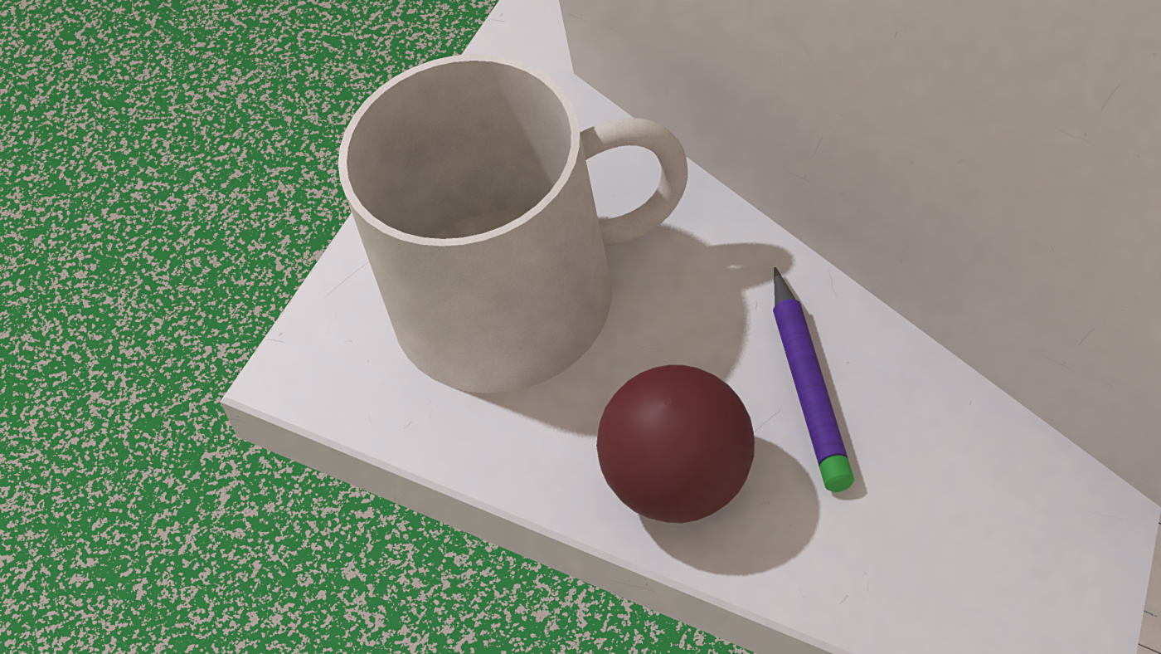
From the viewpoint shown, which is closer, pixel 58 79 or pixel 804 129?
pixel 804 129

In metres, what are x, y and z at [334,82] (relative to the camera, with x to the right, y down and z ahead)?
(-0.208, -0.207, 1.857)

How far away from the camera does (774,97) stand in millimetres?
784

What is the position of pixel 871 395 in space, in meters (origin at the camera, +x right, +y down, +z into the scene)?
(0.107, 0.025, 0.802)

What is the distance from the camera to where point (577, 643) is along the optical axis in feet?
5.016

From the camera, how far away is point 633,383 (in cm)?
76.0

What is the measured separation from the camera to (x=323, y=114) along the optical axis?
1.838m

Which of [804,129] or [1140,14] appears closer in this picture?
[1140,14]

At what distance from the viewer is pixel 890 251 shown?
2.603 ft

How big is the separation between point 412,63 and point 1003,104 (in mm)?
1228

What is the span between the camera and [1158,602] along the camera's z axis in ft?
2.265

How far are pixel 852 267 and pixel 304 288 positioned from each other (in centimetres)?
21.5

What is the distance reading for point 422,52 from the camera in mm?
1863

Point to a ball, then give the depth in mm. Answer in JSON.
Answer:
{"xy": [675, 443], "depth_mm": 742}

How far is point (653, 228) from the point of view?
83.0 centimetres

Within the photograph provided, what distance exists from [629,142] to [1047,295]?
16.0 cm

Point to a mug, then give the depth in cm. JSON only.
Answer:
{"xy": [481, 178], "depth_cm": 85.2}

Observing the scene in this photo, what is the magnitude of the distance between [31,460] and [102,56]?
409 mm

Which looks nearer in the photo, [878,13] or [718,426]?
[878,13]
